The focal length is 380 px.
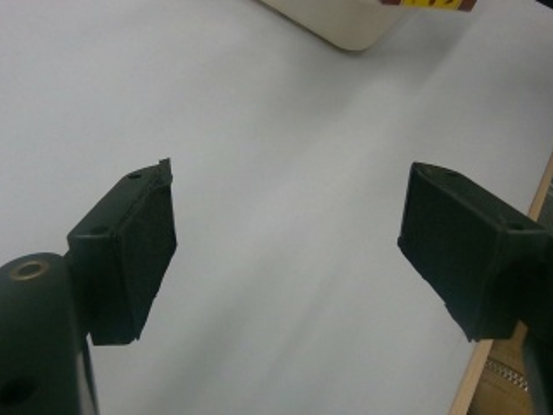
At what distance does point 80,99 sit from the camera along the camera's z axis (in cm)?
24.1

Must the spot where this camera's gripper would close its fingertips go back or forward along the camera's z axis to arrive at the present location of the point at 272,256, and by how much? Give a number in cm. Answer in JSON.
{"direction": "forward", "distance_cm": 10.1}

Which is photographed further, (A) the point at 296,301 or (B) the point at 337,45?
(B) the point at 337,45

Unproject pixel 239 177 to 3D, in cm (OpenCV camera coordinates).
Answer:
(-2.3, -1.9, 23.2)

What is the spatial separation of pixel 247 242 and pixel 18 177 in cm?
13.5

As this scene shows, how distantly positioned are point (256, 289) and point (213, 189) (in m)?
0.066

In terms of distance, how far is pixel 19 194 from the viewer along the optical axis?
0.202 meters

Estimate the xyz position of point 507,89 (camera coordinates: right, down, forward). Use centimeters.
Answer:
(19.5, -10.0, 32.0)

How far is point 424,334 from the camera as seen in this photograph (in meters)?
0.202

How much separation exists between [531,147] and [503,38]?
5.25 inches

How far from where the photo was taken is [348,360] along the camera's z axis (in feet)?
0.618

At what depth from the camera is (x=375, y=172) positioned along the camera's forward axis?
0.827 feet

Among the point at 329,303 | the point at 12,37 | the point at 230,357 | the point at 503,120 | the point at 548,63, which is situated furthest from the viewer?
the point at 548,63

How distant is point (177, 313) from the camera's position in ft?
0.608

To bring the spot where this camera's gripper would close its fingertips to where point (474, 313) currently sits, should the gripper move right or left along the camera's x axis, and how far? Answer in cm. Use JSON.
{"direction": "right", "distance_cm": 3.3}

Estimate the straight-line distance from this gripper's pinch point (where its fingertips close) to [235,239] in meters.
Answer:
0.108

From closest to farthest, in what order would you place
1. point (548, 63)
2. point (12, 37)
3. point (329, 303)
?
point (329, 303), point (12, 37), point (548, 63)

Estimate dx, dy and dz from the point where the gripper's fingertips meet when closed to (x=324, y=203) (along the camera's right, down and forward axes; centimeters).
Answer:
(2.7, 0.2, 12.5)

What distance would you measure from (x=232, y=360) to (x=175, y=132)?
0.472ft

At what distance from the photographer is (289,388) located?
177 millimetres

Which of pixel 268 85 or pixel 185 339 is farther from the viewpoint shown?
pixel 268 85

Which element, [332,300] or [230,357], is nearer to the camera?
[230,357]

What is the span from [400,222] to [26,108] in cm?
24.5

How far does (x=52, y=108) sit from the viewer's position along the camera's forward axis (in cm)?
23.5

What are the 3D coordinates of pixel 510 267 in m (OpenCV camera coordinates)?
(0.038, 0.010, 0.061)

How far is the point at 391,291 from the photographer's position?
211mm

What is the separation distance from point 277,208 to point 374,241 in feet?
0.200
